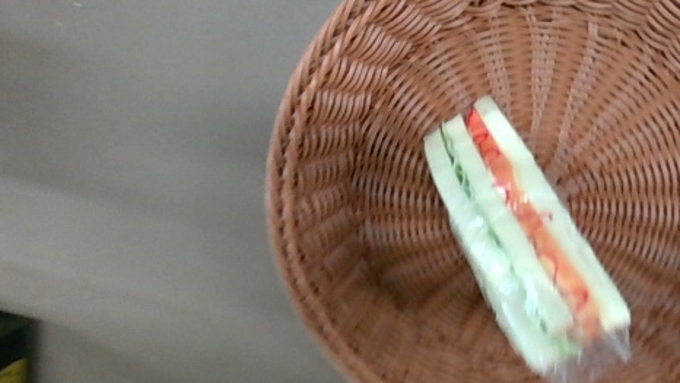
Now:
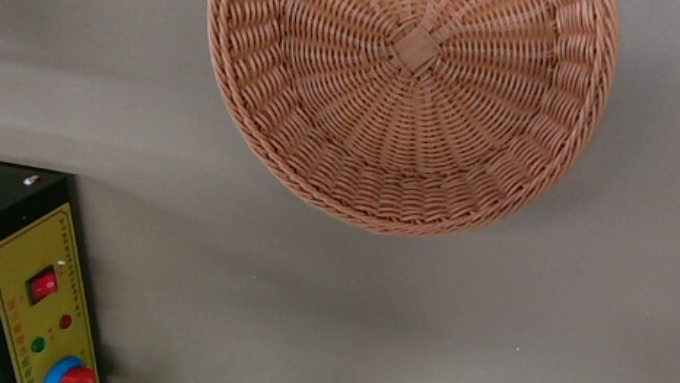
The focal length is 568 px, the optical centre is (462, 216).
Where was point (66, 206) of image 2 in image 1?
[19, 365]
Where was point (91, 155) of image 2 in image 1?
[64, 297]
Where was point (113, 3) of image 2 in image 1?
[135, 109]
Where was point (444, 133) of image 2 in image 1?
hidden
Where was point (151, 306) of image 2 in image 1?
out of view
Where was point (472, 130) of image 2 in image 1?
hidden
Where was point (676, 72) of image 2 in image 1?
out of view
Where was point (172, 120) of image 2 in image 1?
[186, 261]
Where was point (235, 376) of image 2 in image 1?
out of view
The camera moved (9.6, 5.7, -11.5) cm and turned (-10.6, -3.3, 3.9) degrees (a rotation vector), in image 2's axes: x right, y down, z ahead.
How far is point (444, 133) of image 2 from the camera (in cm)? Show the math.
Same point in image 1: hidden, so can't triangulate
Depth ≈ 47.3 cm
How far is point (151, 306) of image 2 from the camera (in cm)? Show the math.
Same point in image 1: out of view, so can't triangulate
Depth ≈ 59.4 cm
